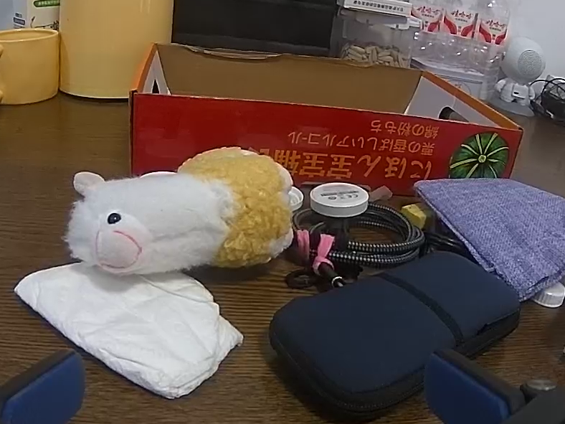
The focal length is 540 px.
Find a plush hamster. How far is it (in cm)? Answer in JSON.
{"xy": [181, 219], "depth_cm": 25.8}
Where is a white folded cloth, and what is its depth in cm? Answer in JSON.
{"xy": [134, 328], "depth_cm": 24.0}
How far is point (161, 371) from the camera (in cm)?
21.8
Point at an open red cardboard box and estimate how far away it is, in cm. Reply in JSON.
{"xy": [317, 143], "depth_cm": 40.5}
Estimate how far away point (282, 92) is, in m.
0.613
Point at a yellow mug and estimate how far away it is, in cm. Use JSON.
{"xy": [16, 75], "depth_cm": 54.8}
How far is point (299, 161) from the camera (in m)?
0.411
